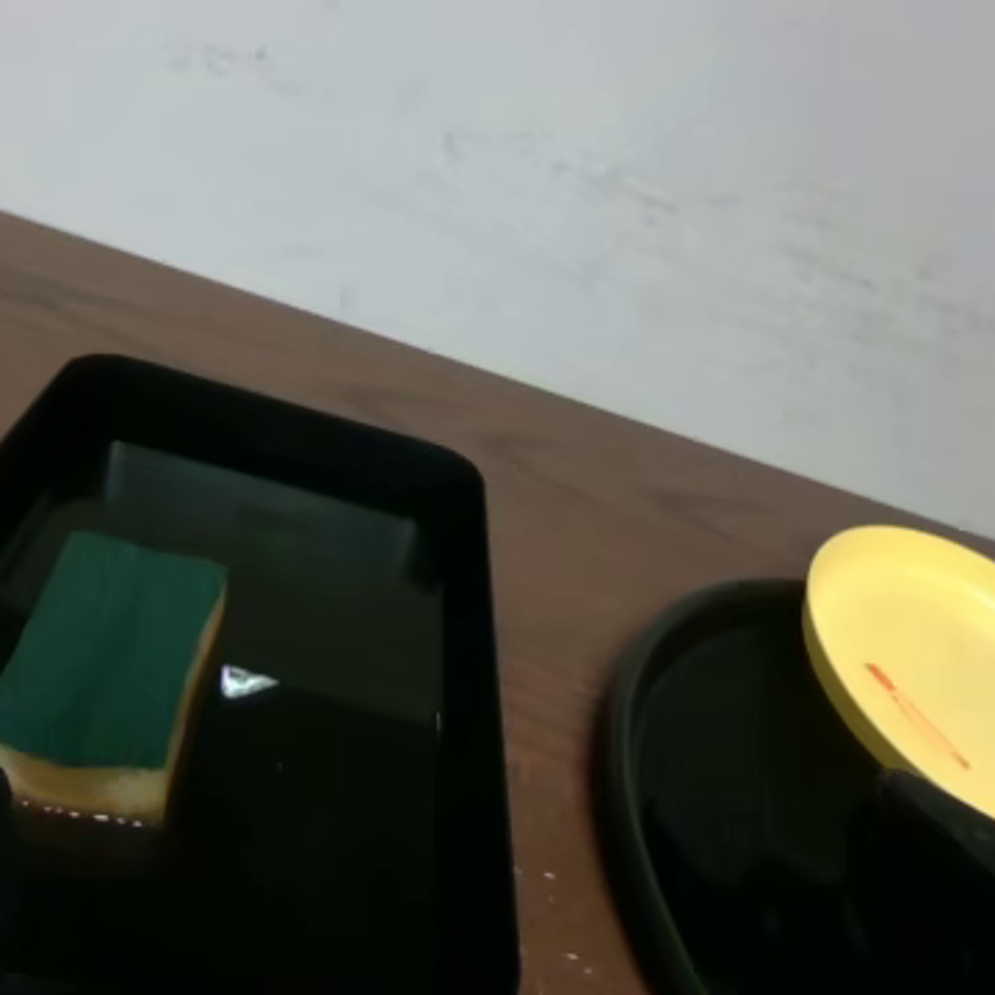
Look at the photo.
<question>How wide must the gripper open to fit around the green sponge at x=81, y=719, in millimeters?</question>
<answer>54 millimeters</answer>
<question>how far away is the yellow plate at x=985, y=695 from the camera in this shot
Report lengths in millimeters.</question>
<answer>437 millimeters</answer>
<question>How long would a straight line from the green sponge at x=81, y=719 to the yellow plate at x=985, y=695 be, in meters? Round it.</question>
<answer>0.41 meters</answer>
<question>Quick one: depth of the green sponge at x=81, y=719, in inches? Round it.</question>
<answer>10 inches</answer>
